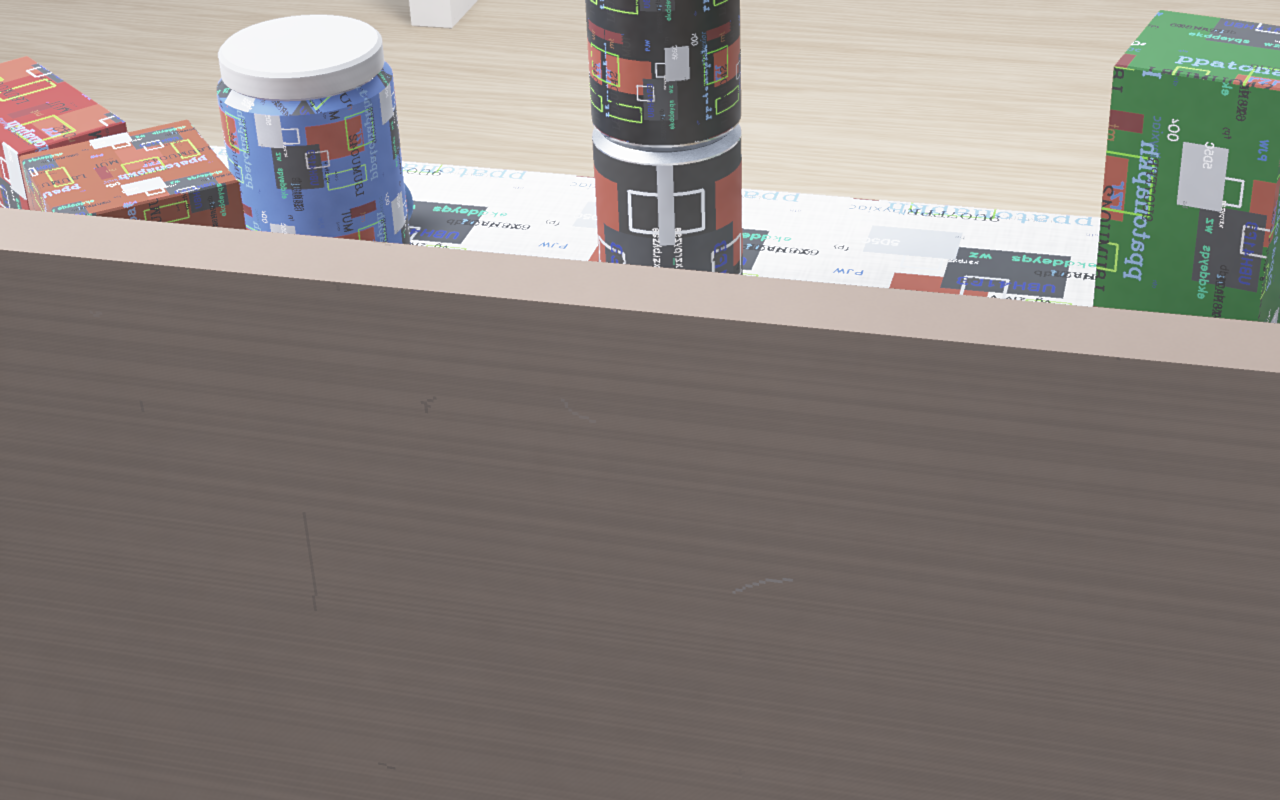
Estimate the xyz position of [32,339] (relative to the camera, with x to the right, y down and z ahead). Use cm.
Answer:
(-14.2, -1.4, 48.0)

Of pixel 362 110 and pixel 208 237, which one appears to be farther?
pixel 362 110

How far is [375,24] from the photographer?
13.050 feet

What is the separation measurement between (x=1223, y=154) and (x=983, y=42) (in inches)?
117.67

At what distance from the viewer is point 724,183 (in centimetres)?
100.6

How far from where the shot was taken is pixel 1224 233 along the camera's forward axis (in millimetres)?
888

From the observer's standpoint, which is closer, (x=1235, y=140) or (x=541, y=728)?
(x=541, y=728)

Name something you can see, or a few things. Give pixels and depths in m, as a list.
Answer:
- jar (314, 129): 0.998 m

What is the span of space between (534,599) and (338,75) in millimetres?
565

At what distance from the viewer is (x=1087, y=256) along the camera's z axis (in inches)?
43.96

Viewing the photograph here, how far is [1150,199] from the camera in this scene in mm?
896

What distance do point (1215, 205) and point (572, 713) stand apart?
49.5 cm

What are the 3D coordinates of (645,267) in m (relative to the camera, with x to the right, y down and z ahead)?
(0.001, -0.029, 0.449)

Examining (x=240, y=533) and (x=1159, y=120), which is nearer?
(x=240, y=533)

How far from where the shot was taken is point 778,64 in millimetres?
3728

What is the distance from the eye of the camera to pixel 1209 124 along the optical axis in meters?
0.867

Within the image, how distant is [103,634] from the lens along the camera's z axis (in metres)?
0.524

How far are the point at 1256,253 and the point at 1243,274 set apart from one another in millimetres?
12
